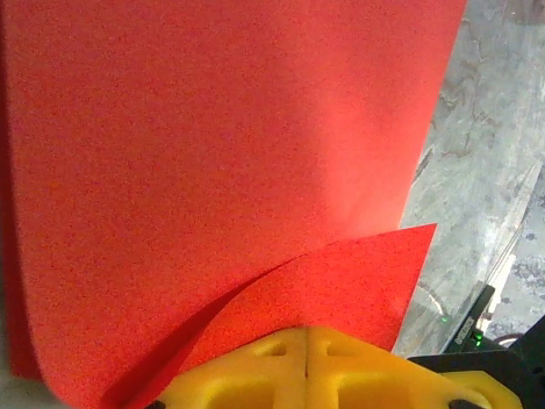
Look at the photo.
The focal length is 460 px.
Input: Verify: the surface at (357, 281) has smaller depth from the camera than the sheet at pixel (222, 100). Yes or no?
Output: no
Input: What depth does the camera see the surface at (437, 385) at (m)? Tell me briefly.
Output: The camera is separated from the surface at (437, 385) by 0.066 m.
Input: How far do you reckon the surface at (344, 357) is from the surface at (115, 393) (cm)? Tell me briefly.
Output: The 3D distance between the surface at (344, 357) and the surface at (115, 393) comes to 3.6 cm.
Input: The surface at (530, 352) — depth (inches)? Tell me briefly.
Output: The distance between the lens and the surface at (530, 352) is 6.1 in.
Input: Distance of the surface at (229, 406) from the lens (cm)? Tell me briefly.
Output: The camera is separated from the surface at (229, 406) by 7.4 cm.
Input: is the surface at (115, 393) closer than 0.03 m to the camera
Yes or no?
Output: no
